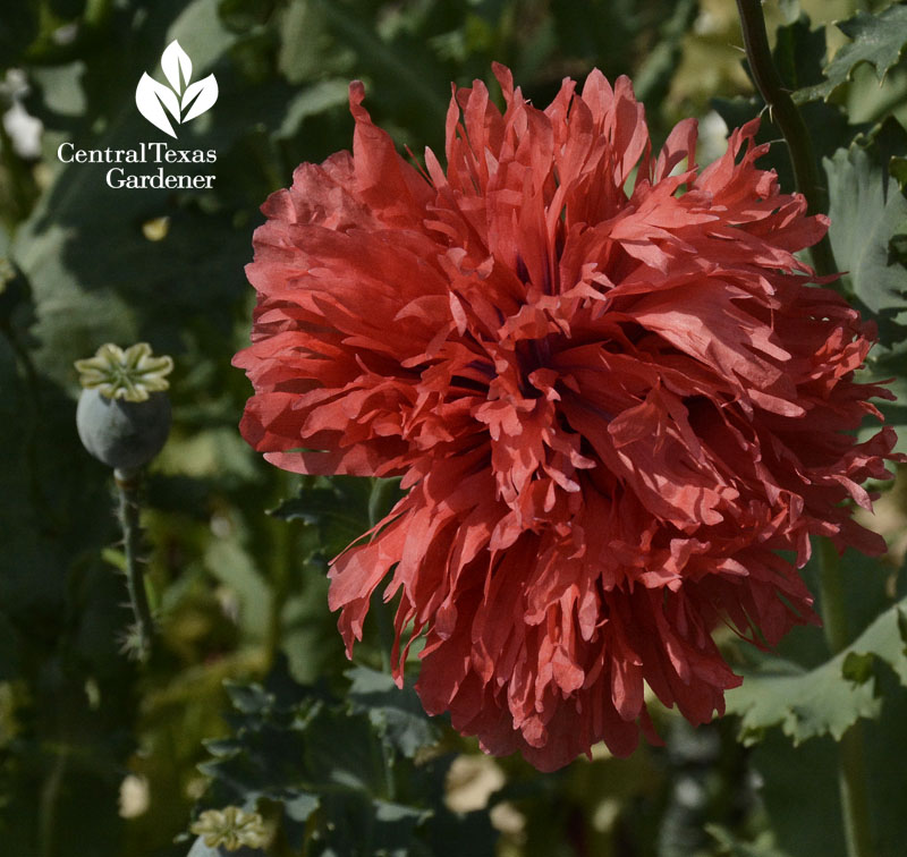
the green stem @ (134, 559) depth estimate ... 35.7cm.
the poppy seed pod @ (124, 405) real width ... 1.8cm.
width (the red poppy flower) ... 12.7cm.
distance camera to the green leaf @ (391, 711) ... 35.2cm.
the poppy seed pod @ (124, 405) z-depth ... 34.1cm.
